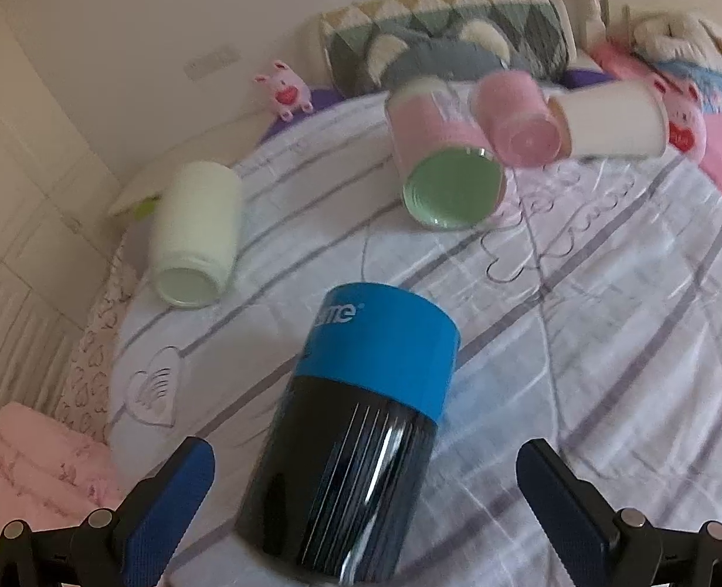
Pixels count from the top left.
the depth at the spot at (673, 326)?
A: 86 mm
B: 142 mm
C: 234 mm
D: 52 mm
B
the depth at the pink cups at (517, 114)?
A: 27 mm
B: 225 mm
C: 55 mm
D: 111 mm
B
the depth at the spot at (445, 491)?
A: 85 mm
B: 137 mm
B
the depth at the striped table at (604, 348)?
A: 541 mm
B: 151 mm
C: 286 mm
B
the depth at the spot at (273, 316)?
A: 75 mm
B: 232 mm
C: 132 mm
B
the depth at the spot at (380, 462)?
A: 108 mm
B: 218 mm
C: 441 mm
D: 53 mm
A
